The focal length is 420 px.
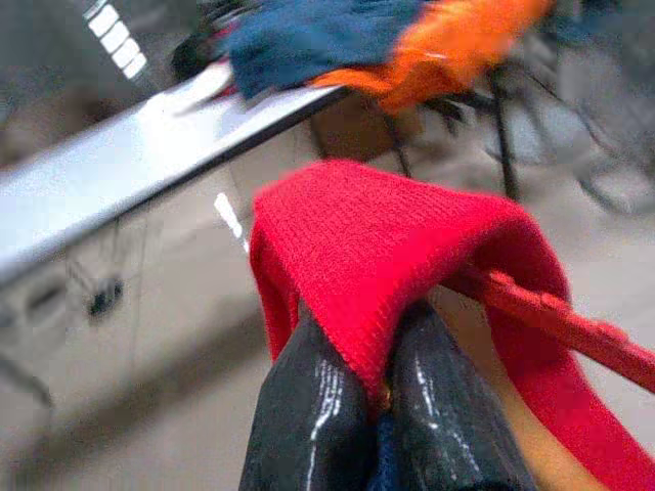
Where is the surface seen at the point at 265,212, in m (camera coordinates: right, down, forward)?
(-0.016, -0.008, 0.105)

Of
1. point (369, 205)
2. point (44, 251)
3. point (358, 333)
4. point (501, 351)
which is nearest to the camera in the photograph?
point (358, 333)

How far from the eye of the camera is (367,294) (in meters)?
0.06

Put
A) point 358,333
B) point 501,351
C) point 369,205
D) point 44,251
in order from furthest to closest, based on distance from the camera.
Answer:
1. point 44,251
2. point 501,351
3. point 369,205
4. point 358,333

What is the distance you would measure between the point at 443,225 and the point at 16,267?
70.3cm

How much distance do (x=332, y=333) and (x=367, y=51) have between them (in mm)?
696

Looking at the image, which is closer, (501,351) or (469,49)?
(501,351)

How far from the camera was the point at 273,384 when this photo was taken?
6.4 centimetres

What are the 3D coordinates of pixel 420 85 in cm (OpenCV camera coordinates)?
(16.0, -27.9, 72.3)

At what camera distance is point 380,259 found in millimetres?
70

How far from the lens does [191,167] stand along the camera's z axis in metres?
0.64

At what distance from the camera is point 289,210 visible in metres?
0.10

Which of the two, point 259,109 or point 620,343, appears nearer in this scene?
point 620,343

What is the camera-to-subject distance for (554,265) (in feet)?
0.32

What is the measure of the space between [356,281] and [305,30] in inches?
30.57

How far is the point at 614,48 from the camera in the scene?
999mm

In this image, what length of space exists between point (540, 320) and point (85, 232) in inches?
26.68

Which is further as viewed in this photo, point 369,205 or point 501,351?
point 501,351

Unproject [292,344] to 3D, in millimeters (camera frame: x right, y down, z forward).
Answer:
(-6, 17, 69)

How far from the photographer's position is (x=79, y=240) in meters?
0.63

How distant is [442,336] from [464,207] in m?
0.03

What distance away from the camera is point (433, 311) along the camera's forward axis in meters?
0.07

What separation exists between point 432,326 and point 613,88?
126.6cm
